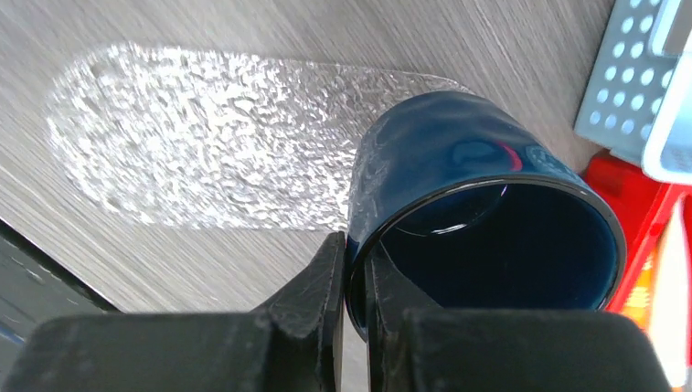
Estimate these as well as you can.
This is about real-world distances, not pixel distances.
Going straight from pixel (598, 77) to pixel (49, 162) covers 36.5 cm.
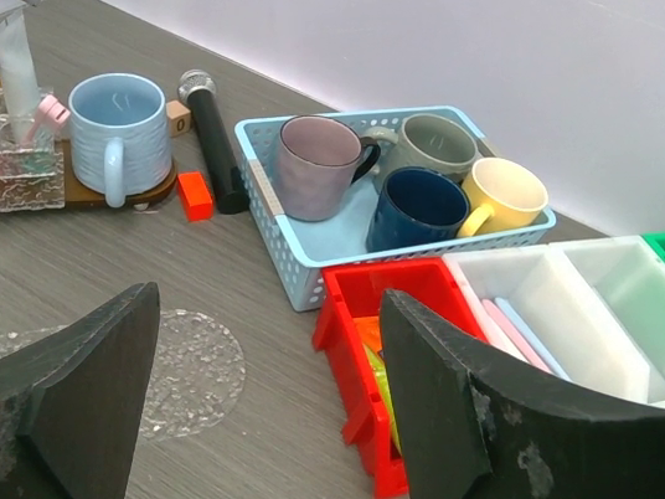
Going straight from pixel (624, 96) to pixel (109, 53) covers 67.0 cm.
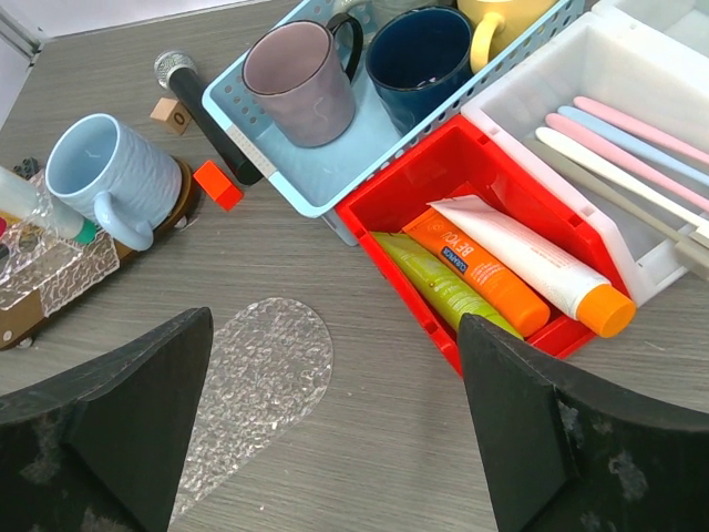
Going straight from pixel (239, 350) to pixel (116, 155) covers 20.8 cm.
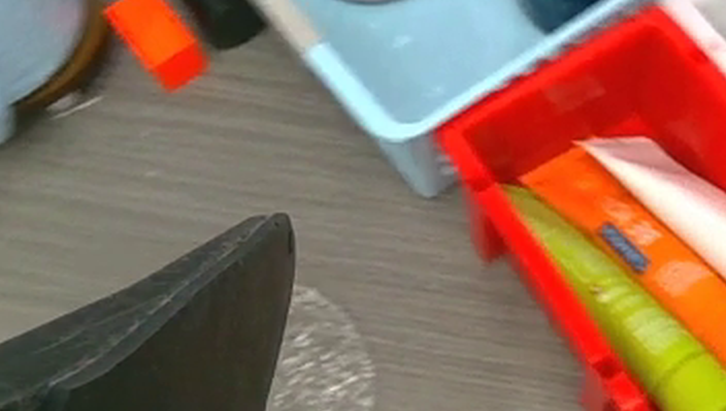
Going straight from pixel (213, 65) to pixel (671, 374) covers 29.7 cm.
